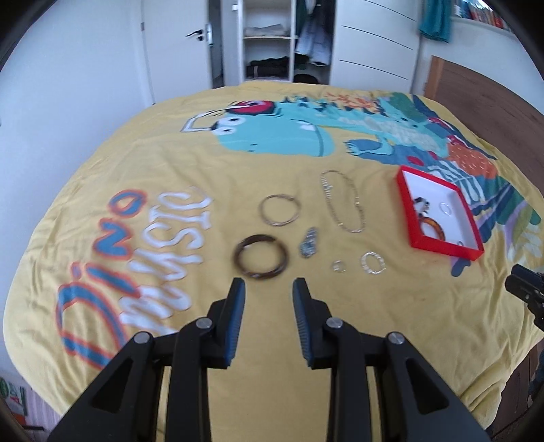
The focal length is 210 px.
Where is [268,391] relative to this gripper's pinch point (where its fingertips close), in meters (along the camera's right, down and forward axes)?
(0.000, 0.142, 0.046)

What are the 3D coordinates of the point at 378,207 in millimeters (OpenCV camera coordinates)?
(213, -42, 366)

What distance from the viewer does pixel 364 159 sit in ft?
1.54

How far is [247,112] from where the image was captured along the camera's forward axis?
660 mm

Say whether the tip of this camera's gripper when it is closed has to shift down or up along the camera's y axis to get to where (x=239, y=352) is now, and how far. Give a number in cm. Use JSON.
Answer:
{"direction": "down", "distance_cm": 10.5}

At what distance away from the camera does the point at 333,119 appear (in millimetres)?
632

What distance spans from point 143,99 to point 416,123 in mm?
2438

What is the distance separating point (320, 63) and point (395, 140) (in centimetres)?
107.6

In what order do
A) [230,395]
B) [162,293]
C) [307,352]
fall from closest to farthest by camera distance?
[307,352], [230,395], [162,293]

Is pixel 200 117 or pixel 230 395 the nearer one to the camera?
pixel 230 395

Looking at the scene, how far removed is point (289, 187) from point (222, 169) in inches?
5.94

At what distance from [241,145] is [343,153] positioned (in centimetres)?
25.8

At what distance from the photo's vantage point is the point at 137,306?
0.735ft

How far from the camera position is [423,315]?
22.7cm

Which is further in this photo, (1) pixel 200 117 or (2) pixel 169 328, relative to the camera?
(1) pixel 200 117

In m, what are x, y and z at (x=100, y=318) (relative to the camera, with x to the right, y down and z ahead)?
(-0.240, 0.127, 0.204)

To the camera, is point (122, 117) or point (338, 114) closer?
point (338, 114)

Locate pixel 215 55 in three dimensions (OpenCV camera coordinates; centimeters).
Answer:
(-46.4, -148.8, 128.3)

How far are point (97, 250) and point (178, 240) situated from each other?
0.17 metres

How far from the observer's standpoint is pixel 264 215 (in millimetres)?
356

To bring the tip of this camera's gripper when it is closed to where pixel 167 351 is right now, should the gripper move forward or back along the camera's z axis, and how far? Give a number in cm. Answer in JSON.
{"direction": "back", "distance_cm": 6.8}

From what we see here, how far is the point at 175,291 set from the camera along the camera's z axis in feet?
0.81

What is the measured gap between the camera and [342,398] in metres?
0.04

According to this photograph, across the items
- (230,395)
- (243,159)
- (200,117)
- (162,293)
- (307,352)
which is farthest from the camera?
(200,117)

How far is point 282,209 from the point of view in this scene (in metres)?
0.36

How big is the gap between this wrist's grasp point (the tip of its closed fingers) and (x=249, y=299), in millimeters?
136

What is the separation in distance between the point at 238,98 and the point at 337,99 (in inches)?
18.45
